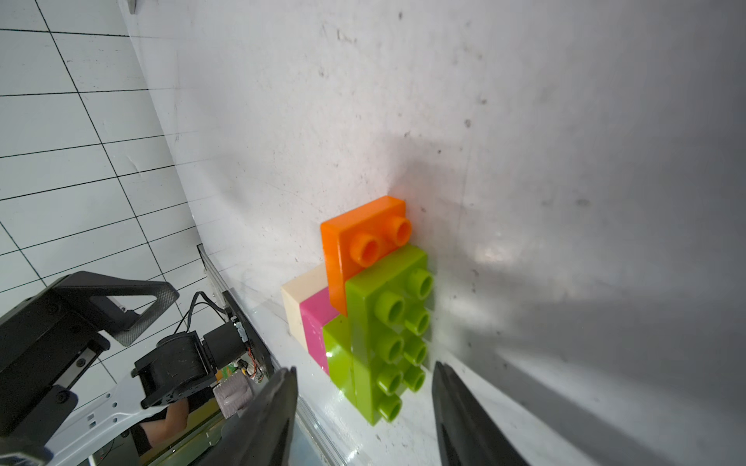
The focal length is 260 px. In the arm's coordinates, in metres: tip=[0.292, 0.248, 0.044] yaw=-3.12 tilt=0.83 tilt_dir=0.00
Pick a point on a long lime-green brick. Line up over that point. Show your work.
Long lime-green brick: pixel (388, 322)
Going straight down, the gripper lands at: (368, 379)
Error right in the picture: about 0.005 m
Error up in the picture: about 0.027 m
Picture right, in the arm's axes = (cos(yaw), sin(yaw)) = (cos(-3.12), sin(-3.12)) = (-1.000, -0.022)
Picture up, in the arm's axes = (-sin(yaw), cos(yaw)) = (0.022, -1.000)
Move = error right * picture right + error up * picture up = 0.005 * (-1.000, -0.022) + 0.027 * (0.022, -1.000) = (-0.004, -0.027) m
New position = tip + move = (0.292, 0.248) + (-0.004, -0.027) = (0.288, 0.221) m
Distance to move = sqrt((-0.004)^2 + (-0.027)^2) = 0.027 m
Lined up before the move (within 0.02 m)? 0.027 >= 0.02, so no
